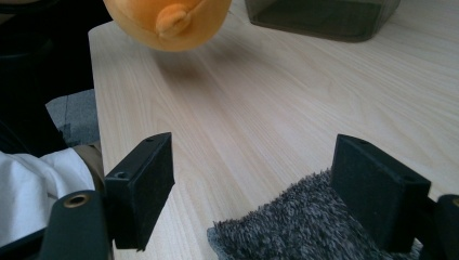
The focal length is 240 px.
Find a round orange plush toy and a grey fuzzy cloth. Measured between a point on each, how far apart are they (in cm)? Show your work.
Round orange plush toy: pixel (172, 25), depth ≈ 19.7 cm
Grey fuzzy cloth: pixel (301, 226), depth ≈ 14.1 cm
Offset across the image ≈ 17.2 cm
Depth offset = 19.7 - 14.1 = 5.6 cm
Straight-line distance = sqrt(offset across the image^2 + depth offset^2) = sqrt(17.2^2 + 5.6^2) = 18.1 cm
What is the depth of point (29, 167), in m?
0.292
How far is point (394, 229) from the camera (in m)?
0.066
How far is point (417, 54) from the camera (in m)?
0.264
